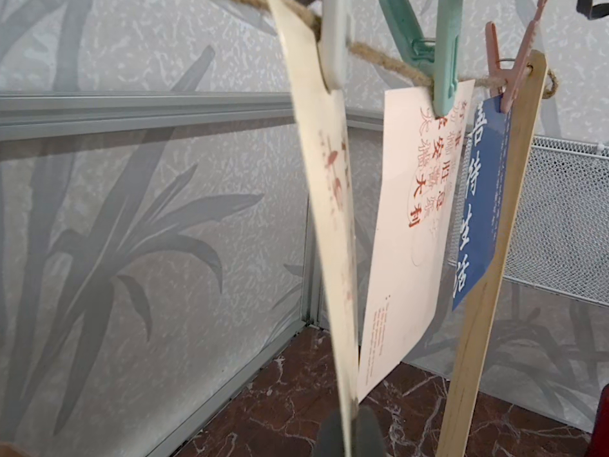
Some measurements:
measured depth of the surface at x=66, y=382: 18.3 inches
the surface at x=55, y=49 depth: 14.5 inches
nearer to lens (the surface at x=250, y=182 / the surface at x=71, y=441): the surface at x=71, y=441
